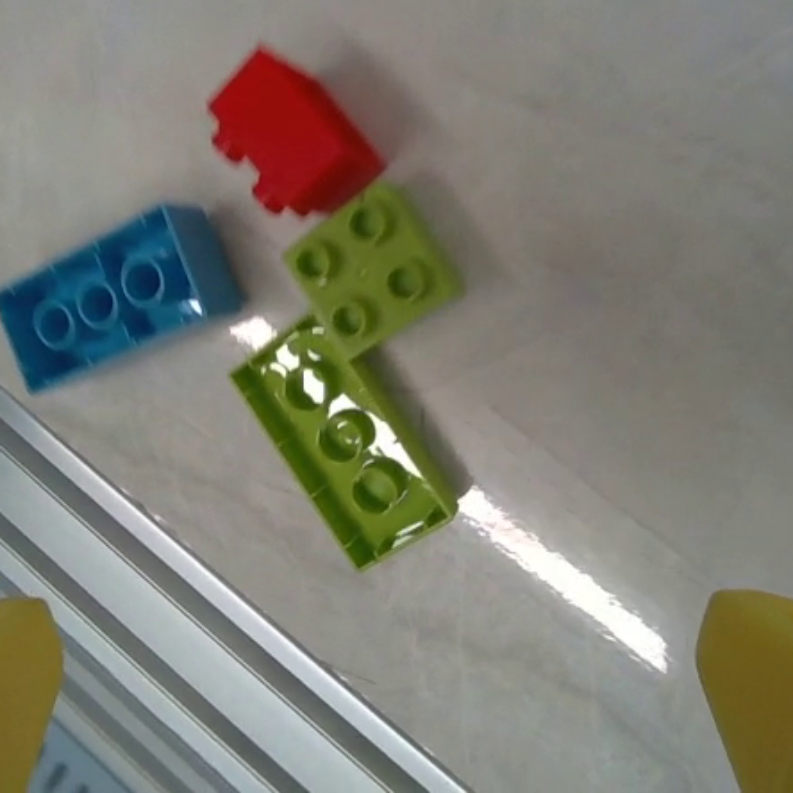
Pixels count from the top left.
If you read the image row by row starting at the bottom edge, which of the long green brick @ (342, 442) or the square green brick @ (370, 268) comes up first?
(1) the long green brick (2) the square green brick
(1) the long green brick
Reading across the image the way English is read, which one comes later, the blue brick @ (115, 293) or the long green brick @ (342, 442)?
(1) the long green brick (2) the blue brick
(1) the long green brick
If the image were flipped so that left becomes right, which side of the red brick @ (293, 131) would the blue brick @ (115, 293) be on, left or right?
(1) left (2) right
(2) right
